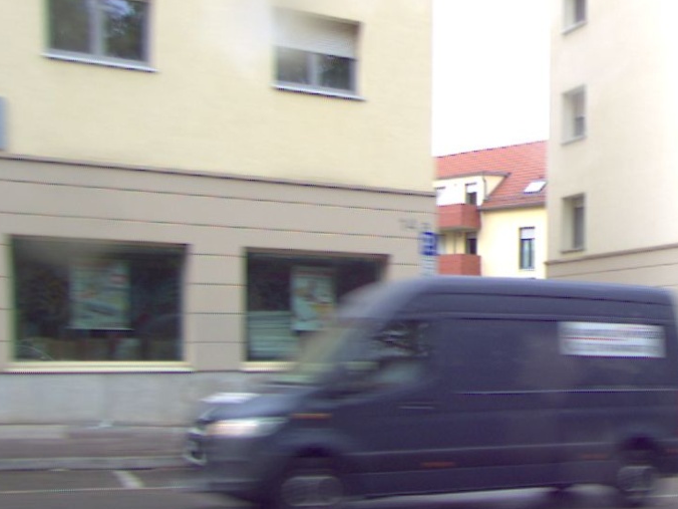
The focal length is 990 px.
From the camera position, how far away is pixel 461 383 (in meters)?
10.5

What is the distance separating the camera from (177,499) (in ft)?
36.3

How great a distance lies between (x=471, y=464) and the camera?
10.5 m

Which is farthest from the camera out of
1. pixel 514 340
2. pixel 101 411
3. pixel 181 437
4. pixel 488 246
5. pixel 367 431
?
pixel 488 246

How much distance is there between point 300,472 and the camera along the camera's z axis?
10.2 m

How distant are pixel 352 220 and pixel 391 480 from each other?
9.86 meters

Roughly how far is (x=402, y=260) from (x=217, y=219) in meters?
3.57

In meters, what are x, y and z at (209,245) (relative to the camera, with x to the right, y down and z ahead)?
(-2.22, -0.11, 18.81)

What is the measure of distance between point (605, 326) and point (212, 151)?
9.61 metres

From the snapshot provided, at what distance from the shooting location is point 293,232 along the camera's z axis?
1926cm

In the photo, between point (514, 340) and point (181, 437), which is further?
point (181, 437)

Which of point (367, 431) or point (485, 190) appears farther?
point (485, 190)

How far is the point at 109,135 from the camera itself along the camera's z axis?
60.6 feet

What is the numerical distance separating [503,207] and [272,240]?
125 ft

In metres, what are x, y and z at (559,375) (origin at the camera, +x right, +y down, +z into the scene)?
(2.45, 1.28, 10.92)

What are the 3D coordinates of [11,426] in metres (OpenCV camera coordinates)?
(-4.95, 2.61, 16.63)

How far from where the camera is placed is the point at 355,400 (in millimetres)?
10231

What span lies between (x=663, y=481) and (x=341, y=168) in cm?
1025

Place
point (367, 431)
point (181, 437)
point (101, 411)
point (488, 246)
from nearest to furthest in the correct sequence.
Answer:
point (367, 431)
point (181, 437)
point (101, 411)
point (488, 246)

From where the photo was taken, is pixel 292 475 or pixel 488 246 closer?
pixel 292 475

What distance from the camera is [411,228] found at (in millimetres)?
19941

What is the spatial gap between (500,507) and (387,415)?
5.10ft

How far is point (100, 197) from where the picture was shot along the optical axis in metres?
18.3
